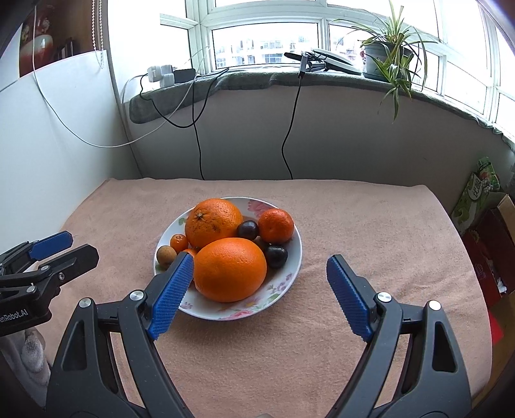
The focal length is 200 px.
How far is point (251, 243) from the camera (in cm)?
19.5
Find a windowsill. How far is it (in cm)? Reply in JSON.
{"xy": [338, 78], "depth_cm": 35.0}
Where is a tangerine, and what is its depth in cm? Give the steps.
Location: (276, 225)
Endpoints: (273, 208), (279, 244)
Size in the image = √((279 - 273)² + (244 - 208)²) = 36 px
Actual size ≈ 4.1 cm
Distance = focal length × actual size / size in the image = 200 × 4.1 / 36 = 22.8 cm
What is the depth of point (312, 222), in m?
0.284
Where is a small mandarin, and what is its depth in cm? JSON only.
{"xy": [179, 242], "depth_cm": 21.9}
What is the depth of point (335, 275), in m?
0.098
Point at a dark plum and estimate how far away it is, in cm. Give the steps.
Location: (248, 229)
Endpoints: (237, 227), (258, 232)
Size in the image = √((258 - 237)² + (232 - 227)²) = 22 px
Actual size ≈ 2.4 cm
Distance = focal length × actual size / size in the image = 200 × 2.4 / 22 = 21.8 cm
